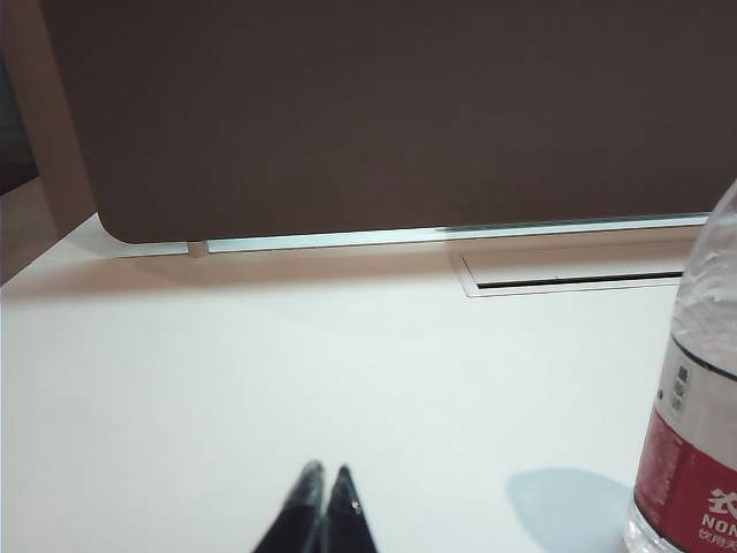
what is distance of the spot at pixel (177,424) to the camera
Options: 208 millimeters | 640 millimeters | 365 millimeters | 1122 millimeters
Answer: 365 millimeters
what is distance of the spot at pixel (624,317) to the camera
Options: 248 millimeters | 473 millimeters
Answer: 473 millimeters
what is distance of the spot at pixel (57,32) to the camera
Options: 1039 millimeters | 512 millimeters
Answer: 512 millimeters
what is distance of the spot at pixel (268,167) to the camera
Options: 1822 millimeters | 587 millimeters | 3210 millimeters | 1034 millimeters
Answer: 587 millimeters
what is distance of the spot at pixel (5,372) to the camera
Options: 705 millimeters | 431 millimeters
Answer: 431 millimeters
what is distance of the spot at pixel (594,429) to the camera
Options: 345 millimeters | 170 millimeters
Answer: 345 millimeters
